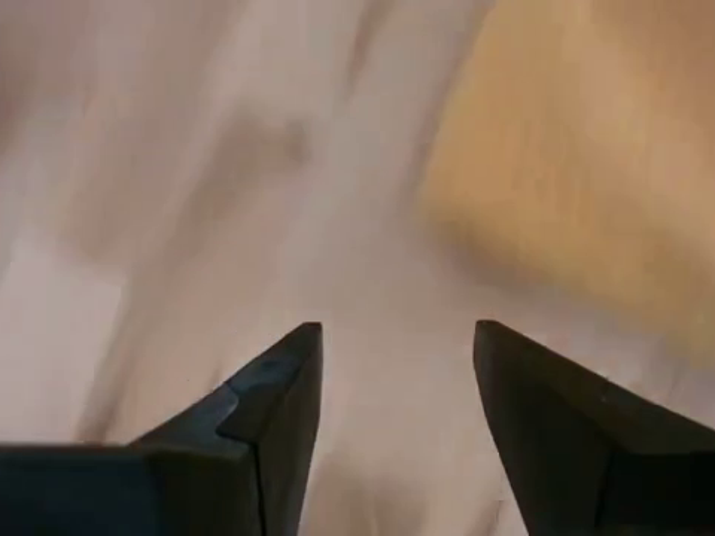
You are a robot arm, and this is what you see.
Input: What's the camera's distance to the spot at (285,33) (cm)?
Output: 15.4
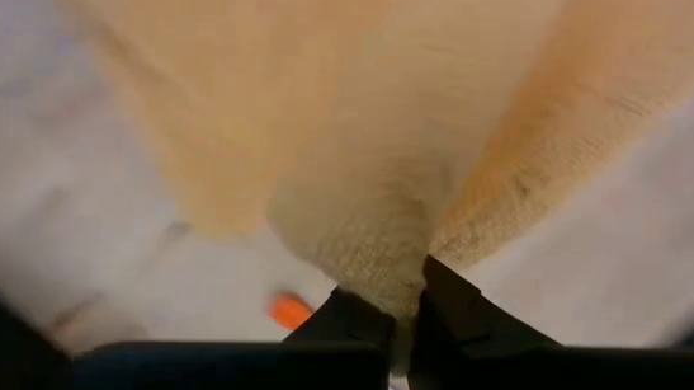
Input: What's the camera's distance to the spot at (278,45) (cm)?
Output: 18.0
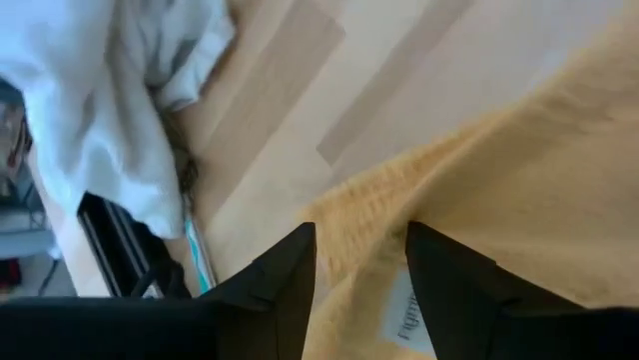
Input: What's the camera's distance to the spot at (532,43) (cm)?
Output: 12.7
